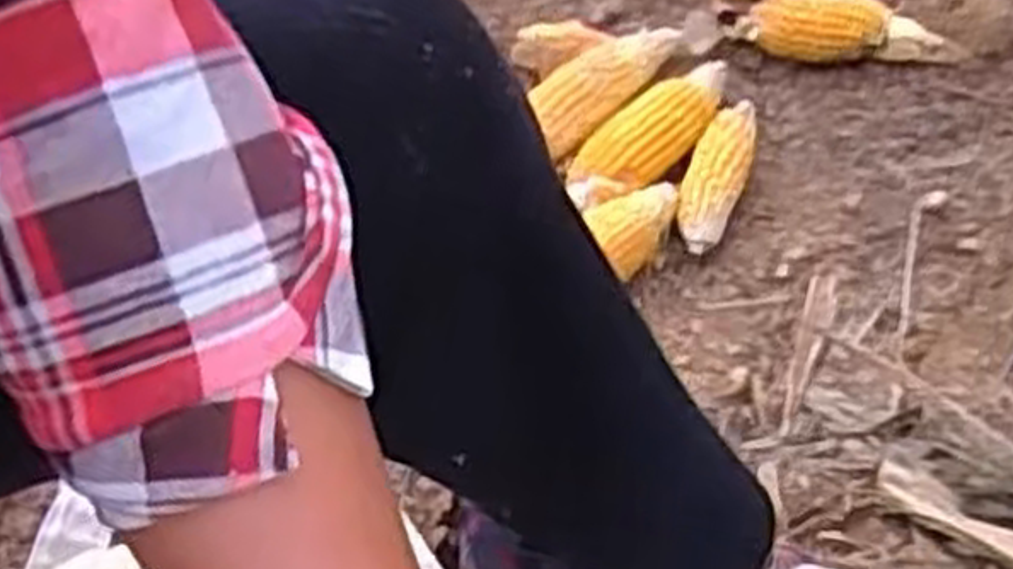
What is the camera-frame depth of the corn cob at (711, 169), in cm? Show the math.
Opposite edges: (750, 101), (686, 249)
True size parallel to the image plane ≈ 10.9 cm
Size in the image = √((750 - 686)² + (249 - 101)²) = 161 px
Focal length ≈ 1310 px
Distance = focal length × true size / size in the image = 1310 × 10.9 / 161 = 88.7 cm
